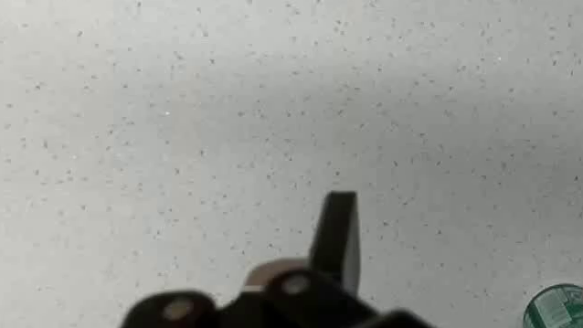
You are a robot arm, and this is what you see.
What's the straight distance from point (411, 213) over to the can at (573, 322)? That's roughly 12.9 centimeters.
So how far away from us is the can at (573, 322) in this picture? Its depth is about 41.8 centimeters.
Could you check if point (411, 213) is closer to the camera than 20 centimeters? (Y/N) N
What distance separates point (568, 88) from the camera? Roughly 41.6 centimeters.
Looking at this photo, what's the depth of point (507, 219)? About 45.2 centimeters from the camera.
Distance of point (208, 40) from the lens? Looks like 42.3 centimeters.
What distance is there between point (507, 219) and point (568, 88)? They're about 10.1 centimeters apart.
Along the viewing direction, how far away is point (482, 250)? 46.1 centimeters, roughly.
